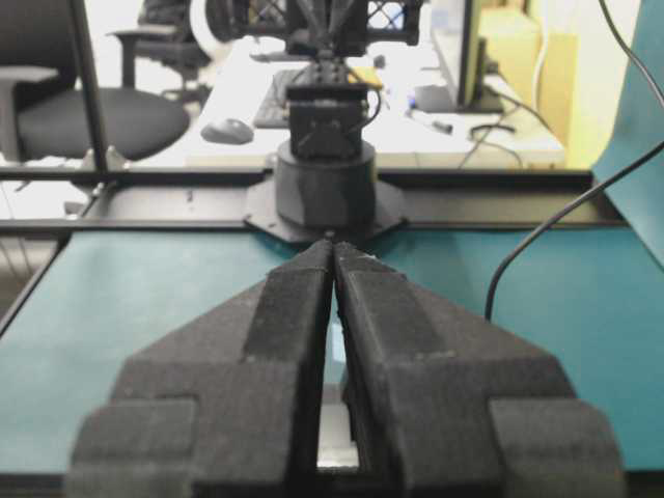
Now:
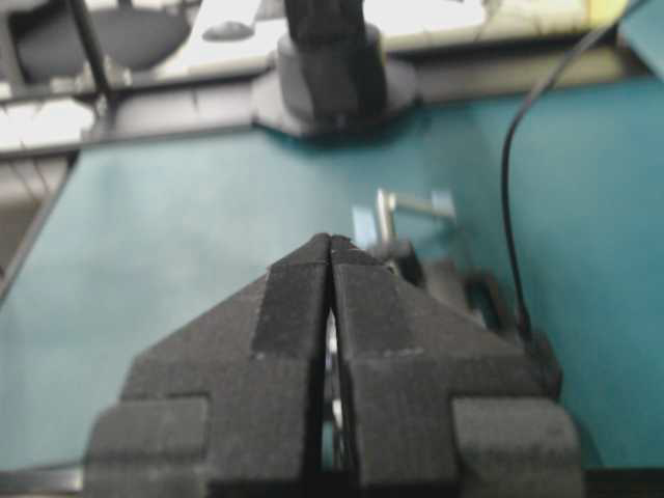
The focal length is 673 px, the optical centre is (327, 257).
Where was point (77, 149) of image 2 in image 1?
[69, 232]
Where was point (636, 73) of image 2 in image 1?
[611, 222]
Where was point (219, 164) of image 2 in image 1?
[207, 262]
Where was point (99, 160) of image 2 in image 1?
[88, 244]
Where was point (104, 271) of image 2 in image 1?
[81, 358]
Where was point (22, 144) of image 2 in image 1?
[12, 219]
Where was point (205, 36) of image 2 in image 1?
[206, 131]
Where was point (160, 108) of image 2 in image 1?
[155, 199]
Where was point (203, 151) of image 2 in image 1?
[193, 248]
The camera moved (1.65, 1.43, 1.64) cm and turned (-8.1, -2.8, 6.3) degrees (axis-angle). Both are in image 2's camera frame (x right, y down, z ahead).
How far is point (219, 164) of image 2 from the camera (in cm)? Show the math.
Match in image 1: (207, 262)
Lens distortion: small
With the camera's turn undone = (207, 262) rotated by (8.1, 2.8, -6.3) degrees = (236, 178)
Parallax in x = 236 − 219 = 17 px
Pixels from centre = 236 − 327 = -91 px
Depth = (focal length × move right − pixels from centre × move ahead) / parallax = (673 × 1.65 − (-91) × 1.64) / 17 = (1110.45 − (-149.24)) / 17 = 1259.69 / 17 = 74.1 cm
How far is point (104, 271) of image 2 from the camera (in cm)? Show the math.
Match in image 1: (81, 358)
Lens distortion: small
With the camera's turn undone = (81, 358) rotated by (8.1, 2.8, -6.3) degrees = (128, 285)
Parallax in x = 128 − 104 = 24 px
Pixels from centre = 128 − 327 = -199 px
Depth = (focal length × move right − pixels from centre × move ahead) / parallax = (673 × 1.65 − (-199) × 1.64) / 24 = (1110.45 − (-326.36)) / 24 = 1436.81 / 24 = 59.9 cm
